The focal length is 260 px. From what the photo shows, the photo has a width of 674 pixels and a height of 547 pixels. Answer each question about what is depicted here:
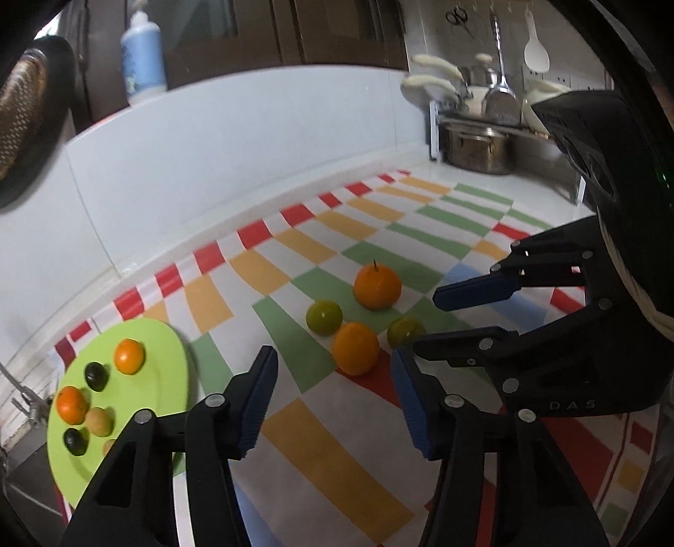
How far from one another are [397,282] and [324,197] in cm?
26.6

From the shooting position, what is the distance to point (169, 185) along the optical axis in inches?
10.80

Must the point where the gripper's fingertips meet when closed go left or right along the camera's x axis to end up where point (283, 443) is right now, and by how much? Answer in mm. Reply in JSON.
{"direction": "left", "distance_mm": 32}

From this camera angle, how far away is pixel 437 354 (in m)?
0.132

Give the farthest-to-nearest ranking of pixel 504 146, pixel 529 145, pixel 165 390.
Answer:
pixel 529 145 → pixel 504 146 → pixel 165 390

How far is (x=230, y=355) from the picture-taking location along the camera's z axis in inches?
8.06

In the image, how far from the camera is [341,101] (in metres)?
0.382

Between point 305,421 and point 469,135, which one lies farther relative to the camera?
point 469,135

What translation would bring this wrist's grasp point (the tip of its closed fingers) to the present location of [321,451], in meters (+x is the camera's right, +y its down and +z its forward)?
(-0.008, 0.067, 0.006)

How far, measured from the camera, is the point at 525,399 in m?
0.067

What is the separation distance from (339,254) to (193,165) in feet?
0.765

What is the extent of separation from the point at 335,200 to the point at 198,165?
231mm

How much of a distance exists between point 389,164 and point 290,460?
548 millimetres

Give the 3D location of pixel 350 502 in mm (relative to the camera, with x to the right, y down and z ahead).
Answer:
(9, 122, 108)

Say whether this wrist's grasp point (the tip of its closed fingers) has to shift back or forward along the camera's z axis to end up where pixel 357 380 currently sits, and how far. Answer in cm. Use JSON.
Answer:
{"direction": "forward", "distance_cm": 4.3}

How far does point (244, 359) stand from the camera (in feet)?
0.657

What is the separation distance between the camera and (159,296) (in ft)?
0.945

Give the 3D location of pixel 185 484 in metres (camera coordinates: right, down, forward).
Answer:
(-0.102, 0.136, 0.115)

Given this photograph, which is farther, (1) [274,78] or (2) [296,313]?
(1) [274,78]

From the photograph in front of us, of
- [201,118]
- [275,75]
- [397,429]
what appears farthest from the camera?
[275,75]

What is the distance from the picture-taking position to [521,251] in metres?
0.134

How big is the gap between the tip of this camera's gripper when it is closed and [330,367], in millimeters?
60

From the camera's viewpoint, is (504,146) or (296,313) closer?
(296,313)

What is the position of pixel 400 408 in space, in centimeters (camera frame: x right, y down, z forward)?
(4.3, 8.0, 15.1)

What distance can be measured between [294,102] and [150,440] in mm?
438

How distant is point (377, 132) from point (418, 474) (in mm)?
561

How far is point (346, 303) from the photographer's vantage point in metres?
0.235
